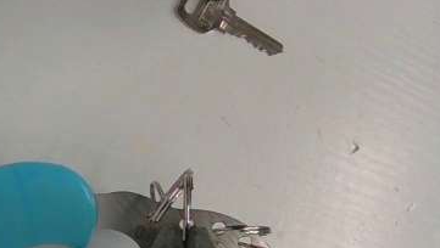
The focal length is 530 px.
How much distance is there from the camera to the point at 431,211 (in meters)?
0.252

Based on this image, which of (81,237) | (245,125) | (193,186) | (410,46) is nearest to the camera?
(81,237)

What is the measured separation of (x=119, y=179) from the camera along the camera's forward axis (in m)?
0.221

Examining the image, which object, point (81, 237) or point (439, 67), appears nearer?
point (81, 237)

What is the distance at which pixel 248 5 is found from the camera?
260 mm

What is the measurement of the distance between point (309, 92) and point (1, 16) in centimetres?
14.3

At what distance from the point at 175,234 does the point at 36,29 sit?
139 millimetres

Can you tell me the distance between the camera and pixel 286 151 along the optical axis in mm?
243

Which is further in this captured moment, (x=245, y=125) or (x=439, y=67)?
(x=439, y=67)

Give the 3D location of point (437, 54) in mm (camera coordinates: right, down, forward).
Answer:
(110, -35, 279)

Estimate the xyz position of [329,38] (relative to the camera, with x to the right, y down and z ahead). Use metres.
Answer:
(0.053, -0.041, 0.266)

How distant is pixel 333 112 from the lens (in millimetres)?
254

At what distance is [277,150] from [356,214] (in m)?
0.047

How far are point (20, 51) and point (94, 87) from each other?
0.035 metres

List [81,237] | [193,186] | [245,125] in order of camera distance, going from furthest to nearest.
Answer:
1. [245,125]
2. [193,186]
3. [81,237]

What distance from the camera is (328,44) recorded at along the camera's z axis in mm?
265

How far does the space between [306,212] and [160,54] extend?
9.7 cm

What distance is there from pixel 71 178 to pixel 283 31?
14.7 centimetres

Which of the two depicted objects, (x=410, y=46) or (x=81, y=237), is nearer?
(x=81, y=237)

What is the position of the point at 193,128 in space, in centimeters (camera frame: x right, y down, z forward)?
(-1.2, 0.2, 23.5)

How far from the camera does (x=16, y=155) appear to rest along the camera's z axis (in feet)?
0.702

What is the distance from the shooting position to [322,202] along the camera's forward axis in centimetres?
24.0

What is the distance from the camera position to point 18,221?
0.148 metres
